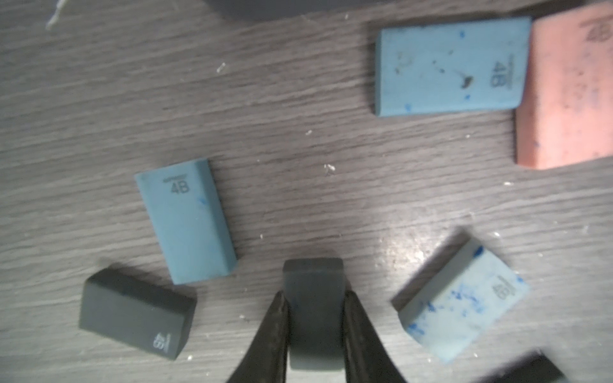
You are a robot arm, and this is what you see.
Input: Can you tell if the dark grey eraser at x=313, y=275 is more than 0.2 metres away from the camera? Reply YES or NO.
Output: NO
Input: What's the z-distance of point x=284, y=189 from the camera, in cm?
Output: Roughly 8.5 centimetres.
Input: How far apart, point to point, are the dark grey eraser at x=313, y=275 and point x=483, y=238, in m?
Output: Around 0.069 metres.
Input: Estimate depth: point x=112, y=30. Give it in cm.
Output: Roughly 7.6 centimetres from the viewpoint.
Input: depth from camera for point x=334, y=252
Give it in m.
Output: 0.089 metres from the camera.
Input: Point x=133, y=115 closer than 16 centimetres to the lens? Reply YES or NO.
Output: YES
